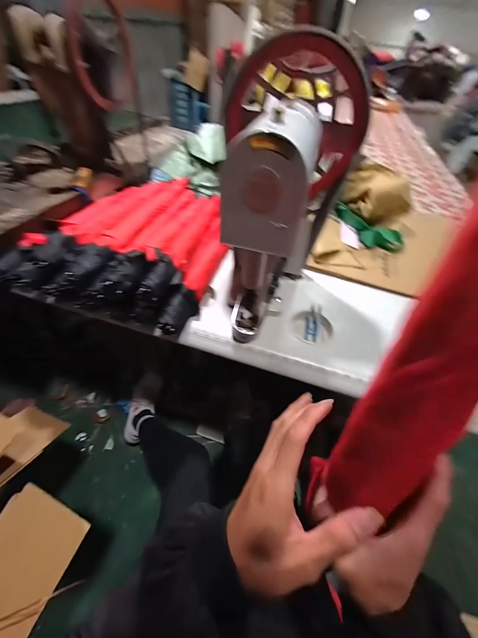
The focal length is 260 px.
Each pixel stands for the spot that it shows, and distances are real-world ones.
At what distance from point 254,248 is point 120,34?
2.683 ft

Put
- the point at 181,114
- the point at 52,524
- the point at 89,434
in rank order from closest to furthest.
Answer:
the point at 52,524, the point at 89,434, the point at 181,114

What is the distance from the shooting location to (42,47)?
2.274 feet

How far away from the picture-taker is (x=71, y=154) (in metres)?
0.861

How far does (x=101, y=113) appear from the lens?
75.6 centimetres

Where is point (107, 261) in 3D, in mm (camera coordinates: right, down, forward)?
(-278, -122, 548)

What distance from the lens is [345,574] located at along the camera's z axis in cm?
22.7

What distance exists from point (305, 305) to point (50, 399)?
1.185 m

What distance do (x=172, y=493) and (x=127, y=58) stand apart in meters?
1.214

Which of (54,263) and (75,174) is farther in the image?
(75,174)

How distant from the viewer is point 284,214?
34.5 cm

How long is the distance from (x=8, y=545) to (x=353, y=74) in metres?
0.962

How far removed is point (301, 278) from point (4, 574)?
829mm

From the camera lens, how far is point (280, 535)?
0.201 metres

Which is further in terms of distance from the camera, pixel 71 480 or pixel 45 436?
pixel 71 480

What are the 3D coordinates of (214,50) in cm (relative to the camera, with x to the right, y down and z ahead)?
(-14.2, -157.2, 152.1)

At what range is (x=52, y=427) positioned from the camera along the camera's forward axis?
0.674 metres

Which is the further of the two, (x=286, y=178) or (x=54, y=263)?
(x=54, y=263)

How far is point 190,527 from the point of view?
0.788 feet

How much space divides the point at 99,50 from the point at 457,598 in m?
1.846

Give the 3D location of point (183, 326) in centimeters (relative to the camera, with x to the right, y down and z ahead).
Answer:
(-12.3, 1.7, 57.8)

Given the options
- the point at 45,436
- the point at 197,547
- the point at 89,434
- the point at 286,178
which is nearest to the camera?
the point at 197,547

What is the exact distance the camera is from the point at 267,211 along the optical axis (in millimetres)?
351
